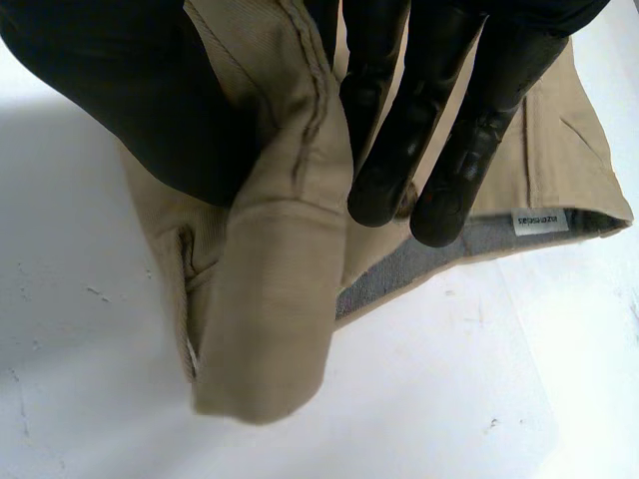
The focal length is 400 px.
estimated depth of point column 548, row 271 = 26 centimeters.
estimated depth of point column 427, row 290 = 20 centimeters.
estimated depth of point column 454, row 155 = 11 centimeters.
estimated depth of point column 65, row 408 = 11 centimeters.
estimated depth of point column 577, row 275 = 28 centimeters.
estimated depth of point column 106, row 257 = 12 centimeters.
